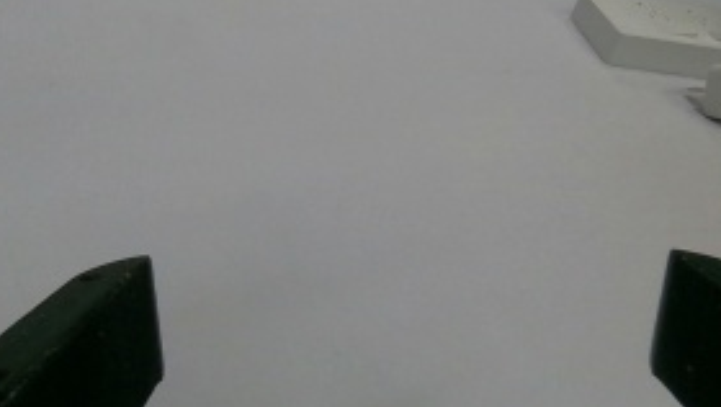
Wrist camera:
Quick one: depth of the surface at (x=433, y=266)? 22.7 centimetres or so.
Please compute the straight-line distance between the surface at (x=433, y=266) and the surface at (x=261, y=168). approx 9.2 centimetres
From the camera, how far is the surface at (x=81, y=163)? 24.2 centimetres, roughly.
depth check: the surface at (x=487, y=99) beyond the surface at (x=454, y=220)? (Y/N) Y
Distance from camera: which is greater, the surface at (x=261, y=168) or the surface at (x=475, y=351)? It's the surface at (x=261, y=168).
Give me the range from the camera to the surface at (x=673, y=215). Estimated at 28.3 centimetres.
